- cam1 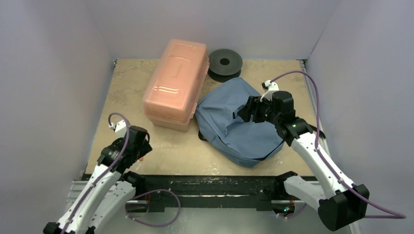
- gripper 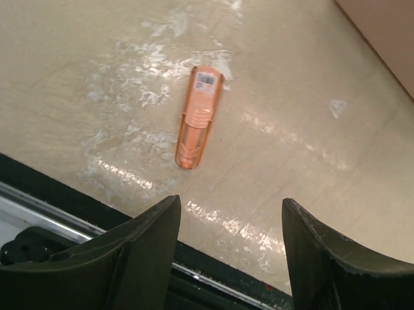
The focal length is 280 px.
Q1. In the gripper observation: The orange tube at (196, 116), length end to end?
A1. About 8.5cm.

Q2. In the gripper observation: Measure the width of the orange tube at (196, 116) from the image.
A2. About 2.5cm.

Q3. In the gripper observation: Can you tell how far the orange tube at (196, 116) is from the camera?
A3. About 22.5cm.

